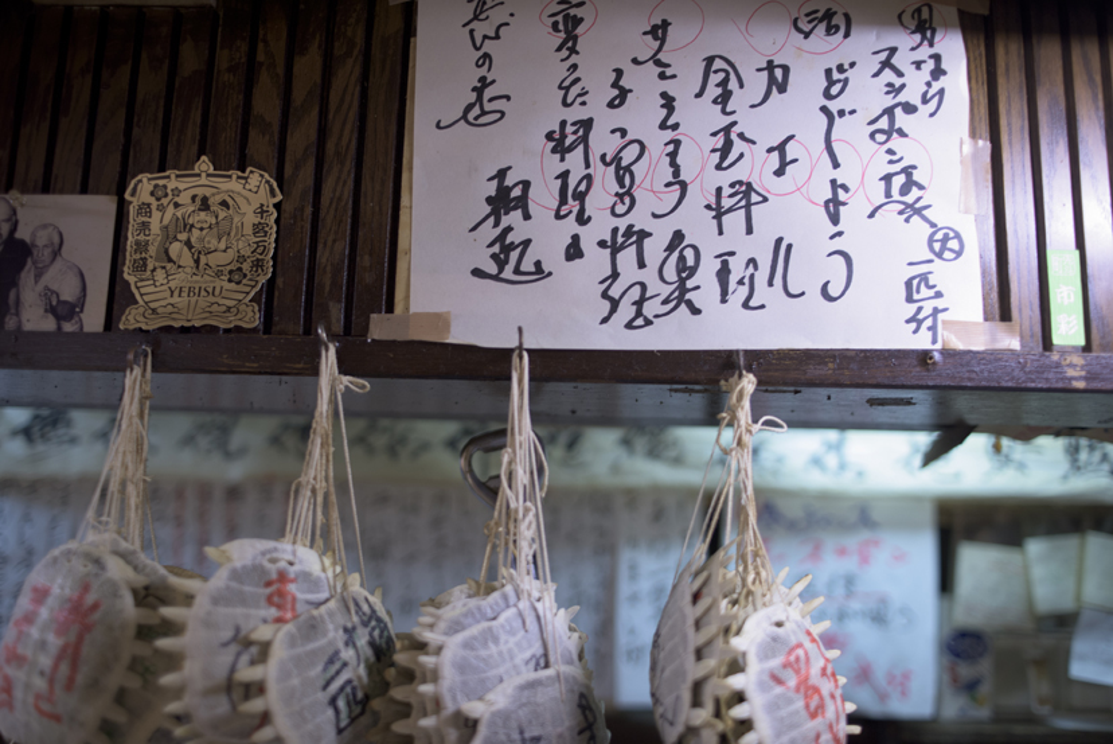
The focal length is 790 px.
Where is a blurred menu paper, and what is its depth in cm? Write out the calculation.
Location: (869, 592)
Endpoints: (823, 498), (928, 716)
Size in the image = sqrt((928 - 823)^2 + (716 - 498)^2) = 242 px
Actual size ≈ 24.0 cm
Depth = focal length * actual size / size in the image = 790 * 24.0 / 242 = 78.3 cm
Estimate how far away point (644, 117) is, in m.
0.565
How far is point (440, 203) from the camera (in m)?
0.565
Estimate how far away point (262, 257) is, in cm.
56.7
